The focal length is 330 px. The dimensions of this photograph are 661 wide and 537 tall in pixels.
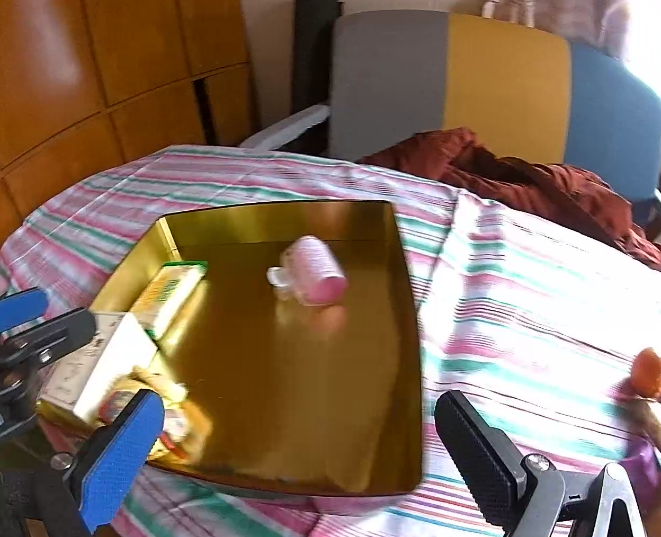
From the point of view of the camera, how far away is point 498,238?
1.221 feet

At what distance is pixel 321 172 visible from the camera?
1.729 feet

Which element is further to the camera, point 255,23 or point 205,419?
point 255,23

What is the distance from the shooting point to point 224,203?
1.549 feet

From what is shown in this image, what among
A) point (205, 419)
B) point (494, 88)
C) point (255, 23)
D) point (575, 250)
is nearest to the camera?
point (205, 419)

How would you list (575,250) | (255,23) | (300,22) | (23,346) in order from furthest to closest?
(255,23)
(300,22)
(575,250)
(23,346)

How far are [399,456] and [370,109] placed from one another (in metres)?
1.00

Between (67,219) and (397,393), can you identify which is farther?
(67,219)

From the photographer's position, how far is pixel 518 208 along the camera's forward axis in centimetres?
49.2

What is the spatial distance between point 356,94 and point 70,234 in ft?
2.95

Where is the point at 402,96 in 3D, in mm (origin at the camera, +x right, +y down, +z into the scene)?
(231, -532, 890)

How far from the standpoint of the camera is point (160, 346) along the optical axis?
0.878ft

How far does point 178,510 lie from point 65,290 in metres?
0.35

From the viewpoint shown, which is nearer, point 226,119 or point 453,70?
point 453,70

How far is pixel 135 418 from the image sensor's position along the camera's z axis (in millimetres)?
80

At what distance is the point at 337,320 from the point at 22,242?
71.6 cm

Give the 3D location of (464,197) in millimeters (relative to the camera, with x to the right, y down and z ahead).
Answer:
(199, -107, 449)

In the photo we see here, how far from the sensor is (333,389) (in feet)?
0.77

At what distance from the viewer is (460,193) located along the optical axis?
45.1 centimetres

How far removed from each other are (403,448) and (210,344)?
18.5 centimetres

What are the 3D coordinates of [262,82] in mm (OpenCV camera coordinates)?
(-294, -879, 1325)

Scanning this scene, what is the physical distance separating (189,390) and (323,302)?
142 mm

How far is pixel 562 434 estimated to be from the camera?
184 millimetres
